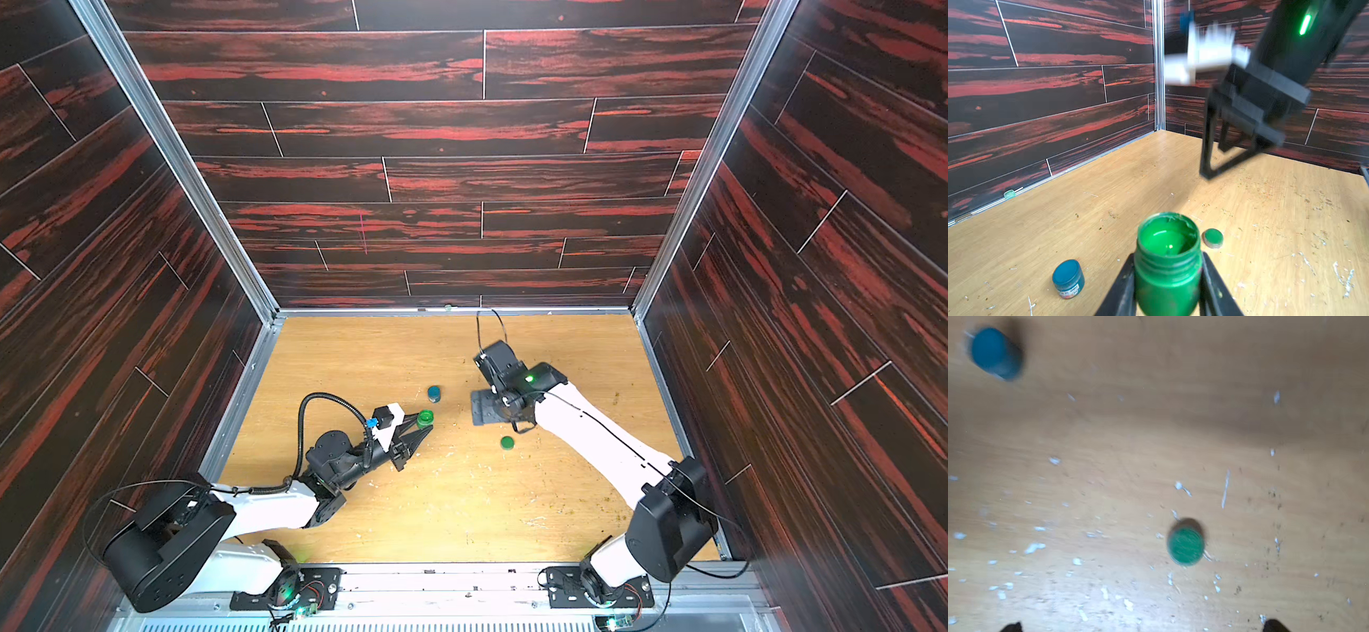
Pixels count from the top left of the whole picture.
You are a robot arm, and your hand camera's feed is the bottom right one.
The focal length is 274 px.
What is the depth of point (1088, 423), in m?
0.25
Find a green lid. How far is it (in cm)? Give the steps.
Position in the image: (1186, 543)
Endpoints: (1168, 546), (1204, 546)
Size in the image = 1204 − 1168 = 36 px
Real size ≈ 3.1 cm
Distance = focal length × real size / size in the image = 274 × 3.1 / 36 = 23.6 cm
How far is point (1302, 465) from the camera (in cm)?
23.9
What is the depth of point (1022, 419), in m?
0.26
